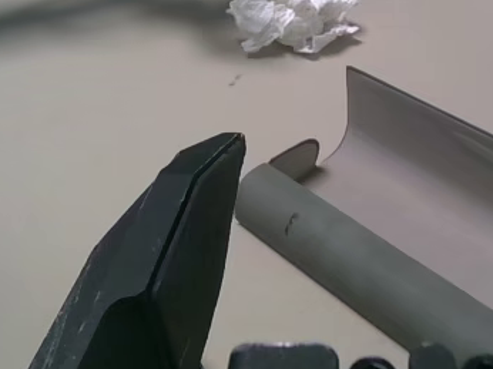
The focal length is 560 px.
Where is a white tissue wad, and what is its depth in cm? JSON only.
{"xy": [287, 12], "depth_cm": 38.9}
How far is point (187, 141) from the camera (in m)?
0.311
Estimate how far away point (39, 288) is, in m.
0.227
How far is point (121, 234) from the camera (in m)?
0.087
